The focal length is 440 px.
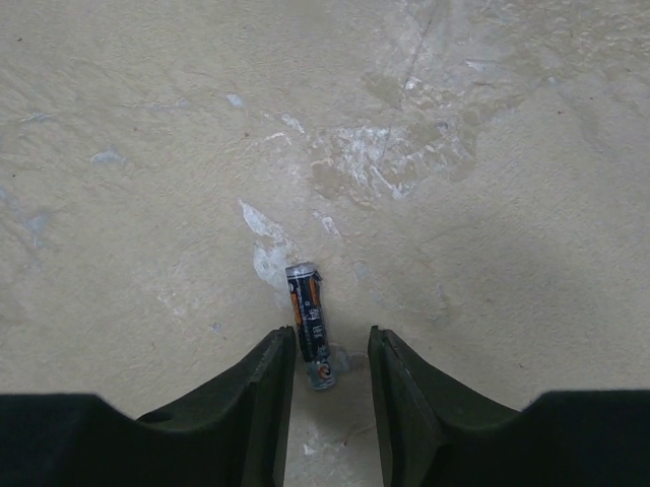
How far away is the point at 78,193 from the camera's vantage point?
16.6cm

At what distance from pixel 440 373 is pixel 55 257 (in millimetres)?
147

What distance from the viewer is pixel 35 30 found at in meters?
0.166

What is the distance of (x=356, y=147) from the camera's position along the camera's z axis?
0.504 feet

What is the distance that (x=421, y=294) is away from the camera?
0.500ft

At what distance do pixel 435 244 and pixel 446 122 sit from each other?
0.042 m

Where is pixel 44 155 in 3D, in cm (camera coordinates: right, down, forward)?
(-10.5, -3.3, 16.7)

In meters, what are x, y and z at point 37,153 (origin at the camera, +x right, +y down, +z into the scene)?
(-0.108, -0.034, 0.167)

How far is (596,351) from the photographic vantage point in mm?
146

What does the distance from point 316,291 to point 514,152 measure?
82 mm

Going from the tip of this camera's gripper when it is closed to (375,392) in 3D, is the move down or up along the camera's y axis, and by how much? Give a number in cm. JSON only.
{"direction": "down", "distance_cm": 1.9}

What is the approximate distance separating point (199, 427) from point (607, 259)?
0.146 metres

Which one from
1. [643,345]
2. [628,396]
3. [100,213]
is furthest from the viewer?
[100,213]

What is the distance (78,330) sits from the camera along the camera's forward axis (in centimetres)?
16.7

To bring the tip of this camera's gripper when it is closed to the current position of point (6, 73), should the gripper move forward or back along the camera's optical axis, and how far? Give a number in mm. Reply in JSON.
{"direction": "forward", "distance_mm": 20}

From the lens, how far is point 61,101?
0.166 metres

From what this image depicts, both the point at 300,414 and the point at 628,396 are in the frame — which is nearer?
the point at 628,396

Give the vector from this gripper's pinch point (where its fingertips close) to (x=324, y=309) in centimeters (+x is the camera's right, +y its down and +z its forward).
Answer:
(-0.3, -0.5, 0.8)

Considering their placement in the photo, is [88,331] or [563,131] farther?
[88,331]

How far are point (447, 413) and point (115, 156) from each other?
0.483 ft

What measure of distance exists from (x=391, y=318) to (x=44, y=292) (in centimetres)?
13.0

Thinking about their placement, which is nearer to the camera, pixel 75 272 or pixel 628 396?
pixel 628 396

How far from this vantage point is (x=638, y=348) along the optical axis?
14.5cm

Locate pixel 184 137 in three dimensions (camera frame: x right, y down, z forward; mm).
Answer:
(-51, -38, 161)

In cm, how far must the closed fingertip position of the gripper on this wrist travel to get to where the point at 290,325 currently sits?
1.8

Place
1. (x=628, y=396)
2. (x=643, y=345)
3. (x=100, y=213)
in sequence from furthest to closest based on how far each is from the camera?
(x=100, y=213)
(x=643, y=345)
(x=628, y=396)

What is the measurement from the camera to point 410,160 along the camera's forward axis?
152 mm
